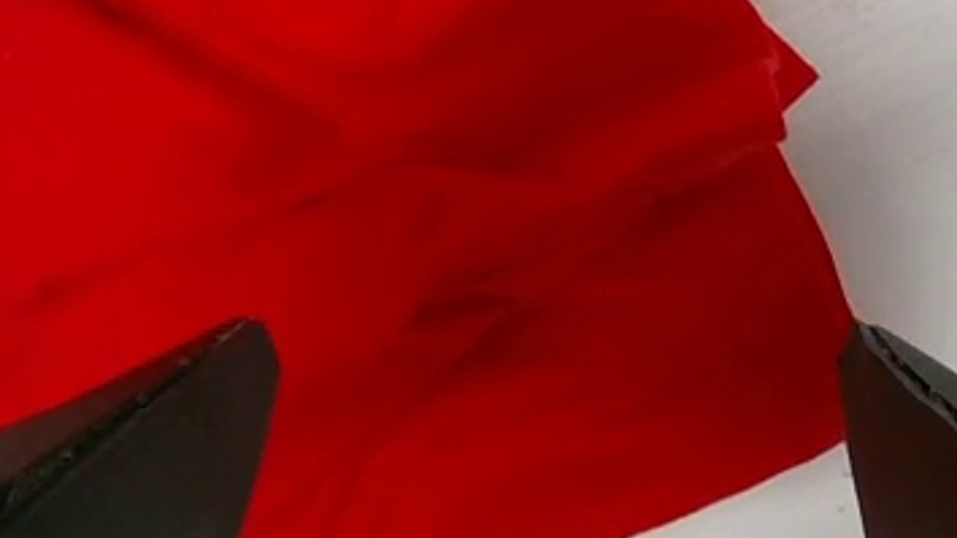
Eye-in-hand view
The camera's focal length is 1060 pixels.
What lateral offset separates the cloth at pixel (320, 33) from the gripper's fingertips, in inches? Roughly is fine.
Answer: That's 2 in left.
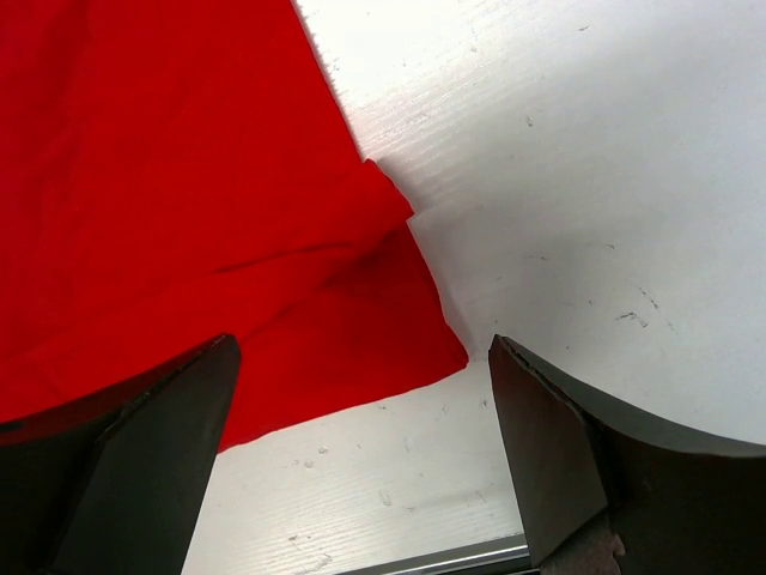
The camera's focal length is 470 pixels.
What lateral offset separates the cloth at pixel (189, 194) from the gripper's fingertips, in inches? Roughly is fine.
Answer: That's 3 in left.
